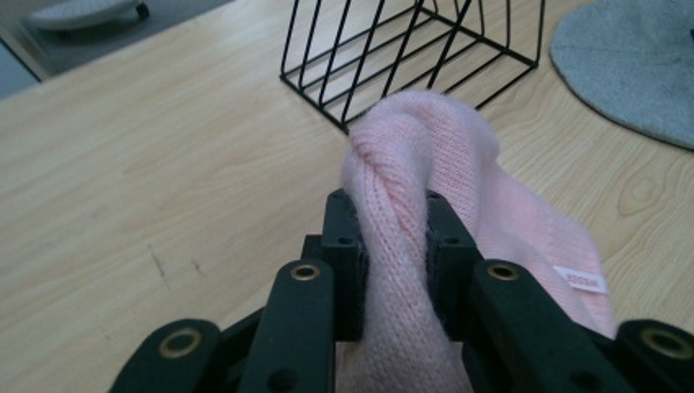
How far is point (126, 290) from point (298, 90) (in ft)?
0.70

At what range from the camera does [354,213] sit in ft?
0.31

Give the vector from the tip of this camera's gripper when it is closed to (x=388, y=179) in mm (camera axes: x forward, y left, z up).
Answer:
(-18, -1, 11)

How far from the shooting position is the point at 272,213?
257 millimetres

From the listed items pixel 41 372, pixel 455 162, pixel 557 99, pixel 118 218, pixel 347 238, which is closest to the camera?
pixel 347 238

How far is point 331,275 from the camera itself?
0.237ft

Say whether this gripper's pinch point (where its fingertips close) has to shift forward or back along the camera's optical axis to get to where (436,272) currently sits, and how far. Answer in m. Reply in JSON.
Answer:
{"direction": "back", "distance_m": 0.032}

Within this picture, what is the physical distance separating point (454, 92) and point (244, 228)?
217mm

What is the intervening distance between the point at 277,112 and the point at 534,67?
0.804ft

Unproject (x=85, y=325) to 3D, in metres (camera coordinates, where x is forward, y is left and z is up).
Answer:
(0.218, 0.161, -0.080)

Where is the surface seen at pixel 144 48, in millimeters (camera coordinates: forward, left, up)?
(392, 224, 165)

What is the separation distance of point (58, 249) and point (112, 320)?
7.7 centimetres

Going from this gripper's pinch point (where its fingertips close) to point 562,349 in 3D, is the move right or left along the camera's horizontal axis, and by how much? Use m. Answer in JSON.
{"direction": "right", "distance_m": 0.021}

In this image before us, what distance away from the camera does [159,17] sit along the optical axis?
5.146 feet

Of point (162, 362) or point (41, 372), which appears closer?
point (162, 362)

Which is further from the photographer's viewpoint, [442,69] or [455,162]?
[442,69]

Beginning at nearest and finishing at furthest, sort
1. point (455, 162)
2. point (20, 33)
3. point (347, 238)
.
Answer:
point (347, 238)
point (455, 162)
point (20, 33)

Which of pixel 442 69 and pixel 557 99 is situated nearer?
pixel 557 99

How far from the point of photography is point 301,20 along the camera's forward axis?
40.6 centimetres

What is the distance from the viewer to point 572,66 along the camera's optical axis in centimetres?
32.3

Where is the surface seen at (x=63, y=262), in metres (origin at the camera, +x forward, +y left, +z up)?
(0.243, 0.196, -0.046)

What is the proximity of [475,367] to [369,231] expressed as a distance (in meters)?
0.04

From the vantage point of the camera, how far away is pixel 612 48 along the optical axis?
339mm

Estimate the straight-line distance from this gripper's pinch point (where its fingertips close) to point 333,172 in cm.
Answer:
16.6

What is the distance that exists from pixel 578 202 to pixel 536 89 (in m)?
0.12

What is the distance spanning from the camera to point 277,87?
1.112ft

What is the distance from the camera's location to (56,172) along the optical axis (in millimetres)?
292
